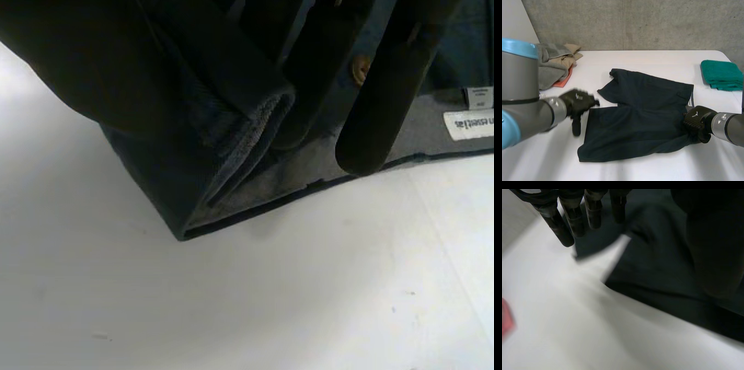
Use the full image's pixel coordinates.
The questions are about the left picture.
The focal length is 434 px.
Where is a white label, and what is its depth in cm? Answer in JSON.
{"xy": [485, 122], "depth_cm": 25.1}
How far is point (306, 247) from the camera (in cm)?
19.8
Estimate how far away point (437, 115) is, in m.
0.24
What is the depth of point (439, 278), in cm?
21.5
